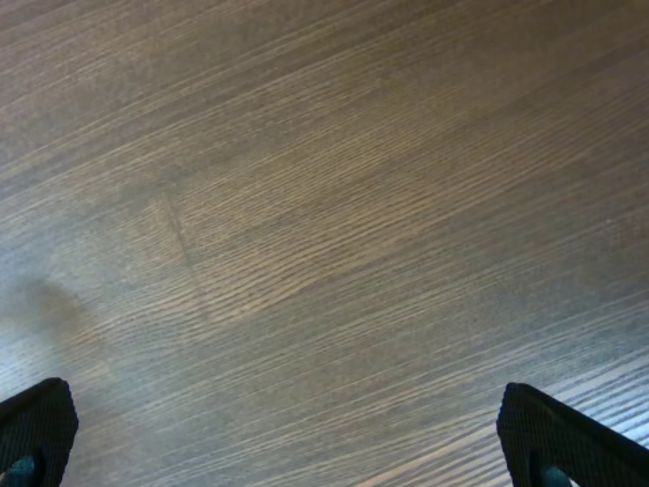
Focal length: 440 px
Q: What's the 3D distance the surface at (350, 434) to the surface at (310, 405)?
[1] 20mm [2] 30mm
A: 2
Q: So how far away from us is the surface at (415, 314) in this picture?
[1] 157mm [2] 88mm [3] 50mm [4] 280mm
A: 4
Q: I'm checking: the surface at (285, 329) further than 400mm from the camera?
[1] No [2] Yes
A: 1
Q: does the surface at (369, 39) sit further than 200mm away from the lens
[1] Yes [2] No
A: 1
